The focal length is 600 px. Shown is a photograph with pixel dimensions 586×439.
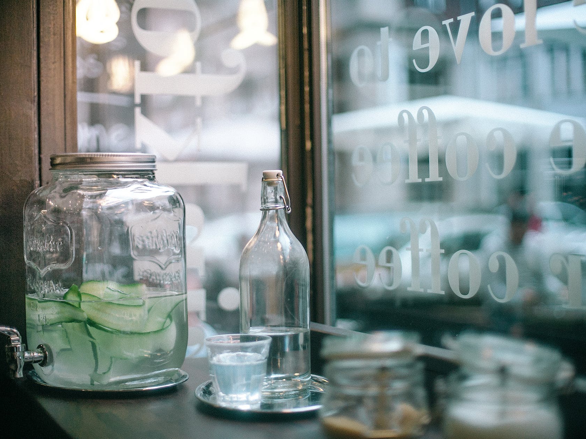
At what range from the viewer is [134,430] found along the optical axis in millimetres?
769

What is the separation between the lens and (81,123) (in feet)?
3.83

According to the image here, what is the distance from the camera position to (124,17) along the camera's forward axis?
1.20m

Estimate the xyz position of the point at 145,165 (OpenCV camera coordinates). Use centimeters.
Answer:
(-24, -9, 97)

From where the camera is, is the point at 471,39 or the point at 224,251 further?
the point at 224,251

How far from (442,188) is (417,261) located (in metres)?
0.14

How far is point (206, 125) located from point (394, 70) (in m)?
0.41

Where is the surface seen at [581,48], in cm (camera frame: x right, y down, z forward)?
(39, -23, 81)

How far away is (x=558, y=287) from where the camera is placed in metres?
0.85

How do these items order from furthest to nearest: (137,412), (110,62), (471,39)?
(110,62)
(471,39)
(137,412)

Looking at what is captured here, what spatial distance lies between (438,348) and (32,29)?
95cm

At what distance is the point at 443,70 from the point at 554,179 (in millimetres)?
315

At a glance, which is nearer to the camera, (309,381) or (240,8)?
(309,381)

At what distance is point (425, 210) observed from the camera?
1085 millimetres

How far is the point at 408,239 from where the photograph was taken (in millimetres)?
1124

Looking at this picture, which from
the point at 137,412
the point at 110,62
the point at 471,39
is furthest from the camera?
the point at 110,62

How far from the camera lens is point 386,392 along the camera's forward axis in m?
0.62

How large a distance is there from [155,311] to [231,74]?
593 mm

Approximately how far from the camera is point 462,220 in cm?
101

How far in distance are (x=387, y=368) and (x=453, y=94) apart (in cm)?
59

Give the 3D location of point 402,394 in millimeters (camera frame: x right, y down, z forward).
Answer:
(116, 185, 628)

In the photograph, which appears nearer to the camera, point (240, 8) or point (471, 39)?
point (471, 39)

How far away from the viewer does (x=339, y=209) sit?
1.31 meters
